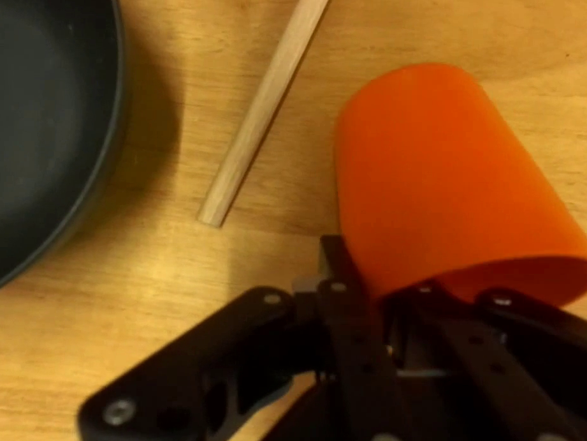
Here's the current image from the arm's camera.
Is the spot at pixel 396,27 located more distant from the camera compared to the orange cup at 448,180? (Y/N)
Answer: Y
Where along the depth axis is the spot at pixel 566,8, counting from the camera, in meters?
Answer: 0.219
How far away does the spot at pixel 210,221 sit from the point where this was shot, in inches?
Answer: 8.1
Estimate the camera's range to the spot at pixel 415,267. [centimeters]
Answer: 12.9
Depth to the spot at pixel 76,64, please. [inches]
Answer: 8.1
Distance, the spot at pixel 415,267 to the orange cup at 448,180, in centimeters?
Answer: 3.0
